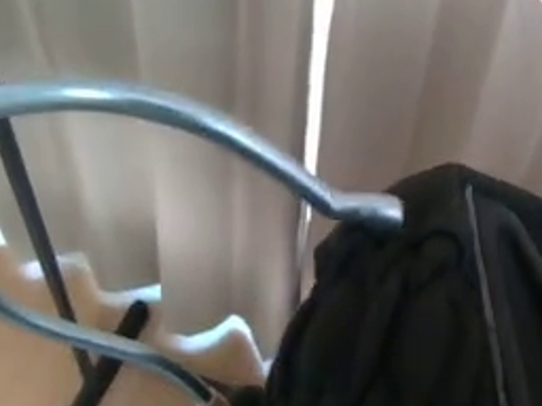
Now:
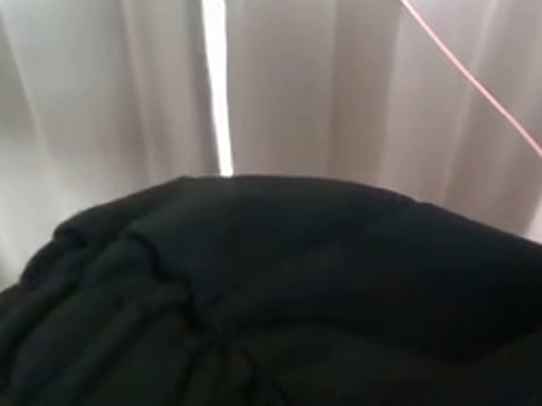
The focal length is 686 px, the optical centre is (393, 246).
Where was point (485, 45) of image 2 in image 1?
out of view
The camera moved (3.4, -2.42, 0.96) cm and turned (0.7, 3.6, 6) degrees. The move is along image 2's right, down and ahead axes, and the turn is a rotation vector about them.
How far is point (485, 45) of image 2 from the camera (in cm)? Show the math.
Same point in image 1: out of view, so can't triangulate
Depth ≈ 67.1 cm
